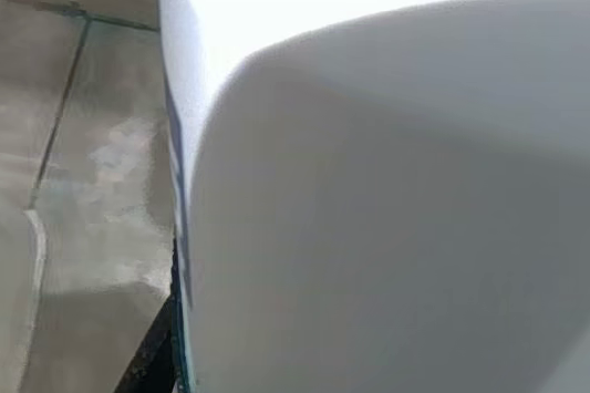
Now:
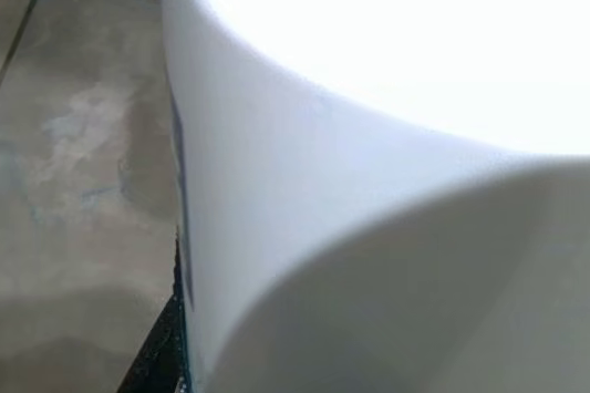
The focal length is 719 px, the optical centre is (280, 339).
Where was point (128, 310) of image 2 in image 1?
[146, 302]
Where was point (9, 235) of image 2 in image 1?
[68, 245]
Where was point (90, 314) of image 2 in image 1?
[123, 304]
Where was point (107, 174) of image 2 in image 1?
[136, 194]
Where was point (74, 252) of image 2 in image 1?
[112, 257]
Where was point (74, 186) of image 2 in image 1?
[112, 205]
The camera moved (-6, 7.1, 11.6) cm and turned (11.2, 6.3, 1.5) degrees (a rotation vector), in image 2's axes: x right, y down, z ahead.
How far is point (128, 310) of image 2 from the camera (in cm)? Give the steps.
In image 1: (146, 302)
Lens distortion: small
Without the rotation = (146, 302) rotated by (-11.2, -6.3, -1.5) degrees = (61, 449)
Disparity in y = 449 - 310 = 139 px
Pixels from centre = 449 - 339 = 110 px
Depth = (focal length * move down - pixels from centre * move ahead) / disparity = (719 * 7.1 - 110 * 11.6) / 139 = (5104.9 - 1276) / 139 = 3828.9 / 139 = 27.5 cm
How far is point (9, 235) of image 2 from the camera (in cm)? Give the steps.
In image 1: (68, 245)
Lens distortion: small
Without the rotation = (68, 245) rotated by (-11.2, -6.3, -1.5) degrees = (-21, 392)
Disparity in y = 392 - 235 = 157 px
Pixels from centre = 392 - 339 = 53 px
Depth = (focal length * move down - pixels from centre * move ahead) / disparity = (719 * 7.1 - 53 * 11.6) / 157 = (5104.9 - 614.8) / 157 = 4490.1 / 157 = 28.6 cm
